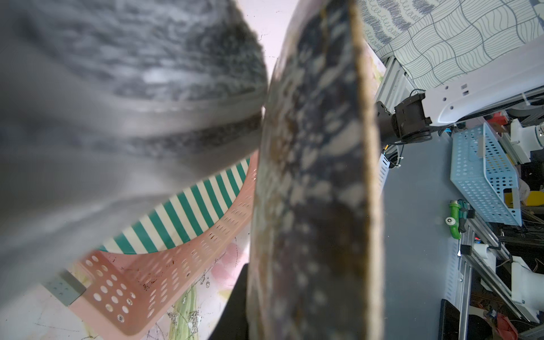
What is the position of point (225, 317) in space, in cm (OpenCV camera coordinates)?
(-1.4, 4.7, 6.3)

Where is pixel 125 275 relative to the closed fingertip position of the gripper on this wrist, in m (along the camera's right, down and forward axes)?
(-0.179, 0.078, 0.143)

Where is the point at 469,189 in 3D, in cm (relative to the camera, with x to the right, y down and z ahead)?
(63.5, 7.2, 60.3)

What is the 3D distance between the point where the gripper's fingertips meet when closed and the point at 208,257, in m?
0.14

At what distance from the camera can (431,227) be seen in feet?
1.76

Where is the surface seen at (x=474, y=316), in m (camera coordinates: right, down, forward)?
(0.605, 0.415, 0.560)

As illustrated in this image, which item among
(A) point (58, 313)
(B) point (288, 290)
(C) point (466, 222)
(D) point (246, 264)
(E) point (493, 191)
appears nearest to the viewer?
(B) point (288, 290)

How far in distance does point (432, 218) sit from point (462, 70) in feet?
1.35

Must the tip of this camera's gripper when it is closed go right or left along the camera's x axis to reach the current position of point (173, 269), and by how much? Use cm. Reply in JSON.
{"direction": "left", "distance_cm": 12.6}

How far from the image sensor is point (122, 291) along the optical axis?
212 mm

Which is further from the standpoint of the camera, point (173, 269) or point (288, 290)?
point (173, 269)

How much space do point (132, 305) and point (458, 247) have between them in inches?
32.31

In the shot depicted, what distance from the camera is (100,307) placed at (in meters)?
0.17

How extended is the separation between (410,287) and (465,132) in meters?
0.53

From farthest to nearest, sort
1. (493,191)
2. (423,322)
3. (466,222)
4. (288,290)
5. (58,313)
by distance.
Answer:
1. (466,222)
2. (493,191)
3. (423,322)
4. (58,313)
5. (288,290)

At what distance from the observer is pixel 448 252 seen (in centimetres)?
55.4

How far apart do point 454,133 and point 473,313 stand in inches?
20.91

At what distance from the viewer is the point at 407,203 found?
1.667ft

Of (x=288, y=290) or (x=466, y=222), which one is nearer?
(x=288, y=290)

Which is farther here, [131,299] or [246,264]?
[131,299]

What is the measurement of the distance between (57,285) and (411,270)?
0.63 metres

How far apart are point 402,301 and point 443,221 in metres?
0.28

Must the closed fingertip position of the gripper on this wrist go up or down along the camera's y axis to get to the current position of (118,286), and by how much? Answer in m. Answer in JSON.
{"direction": "down", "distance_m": 0.077}

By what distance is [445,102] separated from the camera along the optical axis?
33.6 centimetres

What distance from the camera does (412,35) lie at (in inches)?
22.01

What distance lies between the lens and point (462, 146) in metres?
0.63

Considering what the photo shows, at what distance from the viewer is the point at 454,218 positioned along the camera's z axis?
1.859 feet
